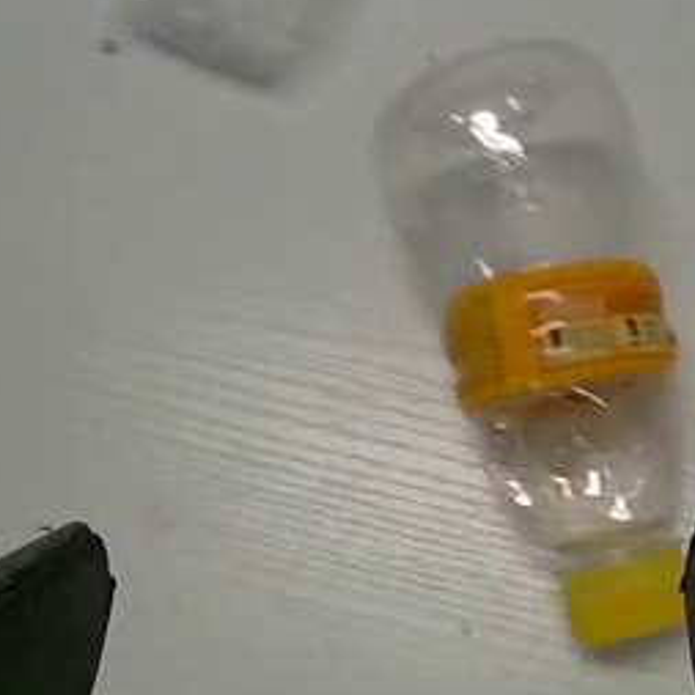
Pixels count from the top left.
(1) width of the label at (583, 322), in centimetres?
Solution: 2.9 centimetres.
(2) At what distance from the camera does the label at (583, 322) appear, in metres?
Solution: 0.249 metres.
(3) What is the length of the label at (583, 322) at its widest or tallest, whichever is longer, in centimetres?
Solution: 5.2 centimetres.
